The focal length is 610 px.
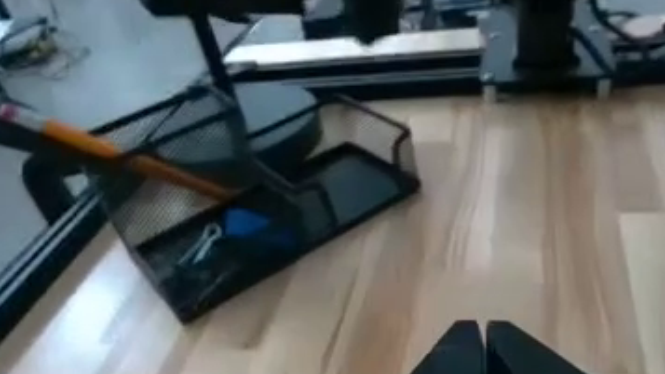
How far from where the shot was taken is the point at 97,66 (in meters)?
3.80

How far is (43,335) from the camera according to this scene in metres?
0.43

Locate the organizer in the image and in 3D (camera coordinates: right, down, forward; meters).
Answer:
[239,214], at (-0.065, 0.021, 0.454)

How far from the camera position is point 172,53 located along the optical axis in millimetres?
3731

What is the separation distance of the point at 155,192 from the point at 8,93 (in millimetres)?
3642

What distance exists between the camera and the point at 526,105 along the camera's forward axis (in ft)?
1.86

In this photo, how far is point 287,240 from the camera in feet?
1.43

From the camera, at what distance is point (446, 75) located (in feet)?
2.04

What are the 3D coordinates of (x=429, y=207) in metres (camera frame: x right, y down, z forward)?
(0.075, 0.016, 0.461)

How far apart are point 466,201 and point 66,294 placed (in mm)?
302

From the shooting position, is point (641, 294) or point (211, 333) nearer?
point (641, 294)

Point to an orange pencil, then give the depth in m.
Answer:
(97, 149), 0.418 m

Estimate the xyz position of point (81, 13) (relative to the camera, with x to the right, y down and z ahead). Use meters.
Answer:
(-1.684, -1.168, 4.611)

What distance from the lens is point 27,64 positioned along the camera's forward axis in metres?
4.06

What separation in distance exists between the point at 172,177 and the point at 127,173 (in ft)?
0.10

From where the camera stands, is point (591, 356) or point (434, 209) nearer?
point (591, 356)

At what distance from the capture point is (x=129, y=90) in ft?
11.01

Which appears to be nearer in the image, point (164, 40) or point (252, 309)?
point (252, 309)

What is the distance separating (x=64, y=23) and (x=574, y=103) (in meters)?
4.54
